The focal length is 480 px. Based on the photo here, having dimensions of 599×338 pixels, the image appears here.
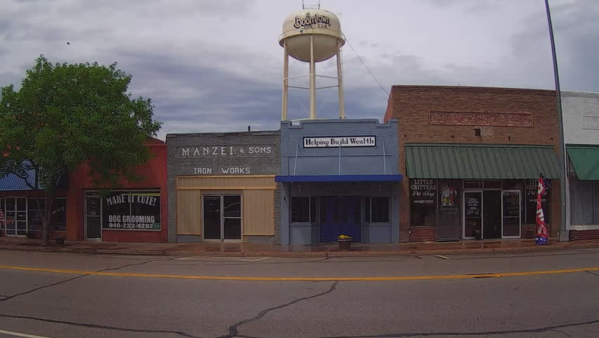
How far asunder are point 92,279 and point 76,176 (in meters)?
11.7

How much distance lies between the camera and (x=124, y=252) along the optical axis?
17.6 m

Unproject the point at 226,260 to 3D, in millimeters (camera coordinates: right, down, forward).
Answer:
(-2305, 2906, 15242)

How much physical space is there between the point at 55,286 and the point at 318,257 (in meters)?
8.02

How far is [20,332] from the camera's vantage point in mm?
6898

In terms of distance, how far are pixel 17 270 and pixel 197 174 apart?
27.4ft

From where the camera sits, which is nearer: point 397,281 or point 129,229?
point 397,281

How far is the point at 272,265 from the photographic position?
13781 mm

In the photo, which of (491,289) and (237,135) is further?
(237,135)

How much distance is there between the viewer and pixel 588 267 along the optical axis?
12.0 meters

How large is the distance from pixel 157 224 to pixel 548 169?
16.2m

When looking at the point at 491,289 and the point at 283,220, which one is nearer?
the point at 491,289

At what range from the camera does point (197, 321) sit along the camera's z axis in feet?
24.1

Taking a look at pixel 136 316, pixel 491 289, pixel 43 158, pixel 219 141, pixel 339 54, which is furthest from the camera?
pixel 339 54

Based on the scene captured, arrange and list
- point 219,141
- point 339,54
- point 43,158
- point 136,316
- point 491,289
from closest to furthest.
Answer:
point 136,316
point 491,289
point 43,158
point 219,141
point 339,54

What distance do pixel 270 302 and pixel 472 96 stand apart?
568 inches

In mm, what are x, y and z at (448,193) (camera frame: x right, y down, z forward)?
(6006, 1003, 19344)

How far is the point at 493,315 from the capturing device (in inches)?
291

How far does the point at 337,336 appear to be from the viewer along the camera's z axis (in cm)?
646

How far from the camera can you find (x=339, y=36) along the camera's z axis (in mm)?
23484

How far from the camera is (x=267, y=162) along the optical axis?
19781 millimetres

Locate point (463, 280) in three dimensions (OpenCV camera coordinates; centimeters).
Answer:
(358, 243, 1049)

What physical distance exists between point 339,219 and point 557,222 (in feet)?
29.3
